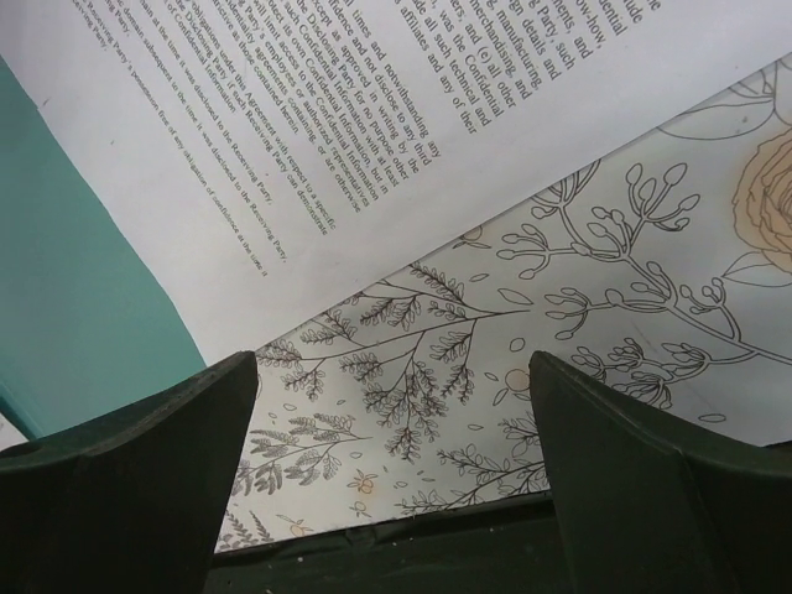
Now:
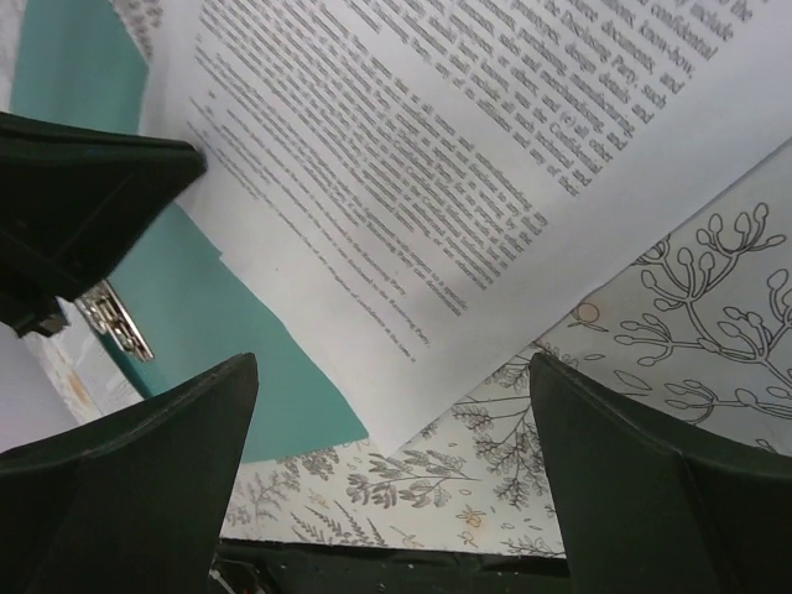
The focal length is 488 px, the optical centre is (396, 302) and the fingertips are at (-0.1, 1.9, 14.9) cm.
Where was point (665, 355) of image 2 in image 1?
[543, 265]
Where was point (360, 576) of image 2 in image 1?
[244, 585]
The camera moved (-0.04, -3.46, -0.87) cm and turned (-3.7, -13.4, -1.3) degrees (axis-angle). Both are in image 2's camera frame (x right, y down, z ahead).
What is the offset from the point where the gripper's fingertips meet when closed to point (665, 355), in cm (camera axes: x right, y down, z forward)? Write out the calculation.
In image 1: (543, 265)
Lens distortion: small
Without the rotation = (543, 265) rotated by (3.7, 13.4, 1.3) degrees = (683, 232)
Parallax in y = 232 - 355 = -123 px
Pixels from centre = 232 - 302 = -70 px
Depth = (focal length * move down - pixels from centre * move ahead) / parallax = (488 * (-3.46) - (-70) * (-0.87)) / (-123) = (-1688.48 - 60.9) / (-123) = -1749.38 / (-123) = 14.2 cm
Right of the camera = (x - centre x) * depth / focal length = (665 - 396) * 14.2 / 488 = 7.8 cm
Down from the camera = (y - centre y) * depth / focal length = (355 - 302) * 14.2 / 488 = 1.5 cm
Offset = (right, down, depth) - fingertips = (7.8, 1.5, 14.2) - (-0.1, 1.9, 14.9) = (7.9, -0.4, -0.7) cm
Would closing now pinch that exact spot? no
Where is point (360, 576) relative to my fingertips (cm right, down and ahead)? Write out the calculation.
In image 1: (244, 585)
Lens distortion: small
Without the rotation = (244, 585) rotated by (3.7, 13.4, 1.3) degrees = (360, 531)
Parallax in y = 531 - 576 = -45 px
Pixels from centre = 531 - 302 = 229 px
Depth = (focal length * move down - pixels from centre * move ahead) / parallax = (488 * (-3.46) - 229 * (-0.87)) / (-45) = (-1688.48 - (-199.23)) / (-45) = -1489.25 / (-45) = 33.1 cm
Right of the camera: about -2.4 cm
Down from the camera: about 18.8 cm
Offset = (right, down, depth) - fingertips = (-2.4, 18.8, 33.1) - (-0.1, 1.9, 14.9) = (-2.3, 16.9, 18.2) cm
Would closing now pinch that exact spot? no
